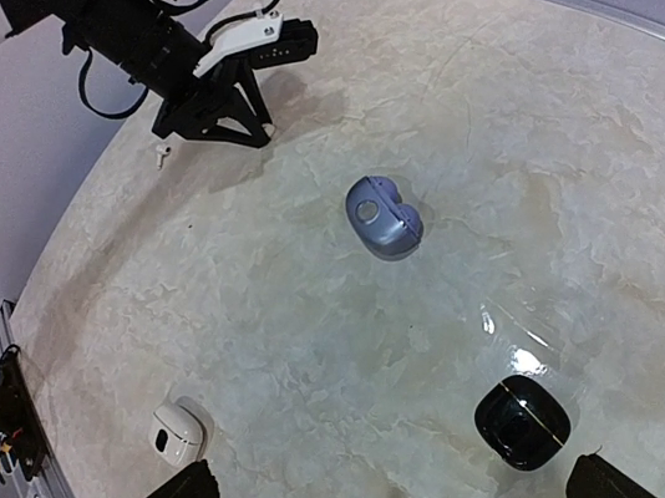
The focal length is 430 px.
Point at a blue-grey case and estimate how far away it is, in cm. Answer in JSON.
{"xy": [384, 216], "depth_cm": 28.3}
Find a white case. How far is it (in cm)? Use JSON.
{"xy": [176, 432], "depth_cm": 28.5}
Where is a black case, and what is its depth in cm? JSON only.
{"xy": [521, 422], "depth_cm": 21.7}
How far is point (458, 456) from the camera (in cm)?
24.2
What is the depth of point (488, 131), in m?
0.311
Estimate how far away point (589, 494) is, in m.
0.082
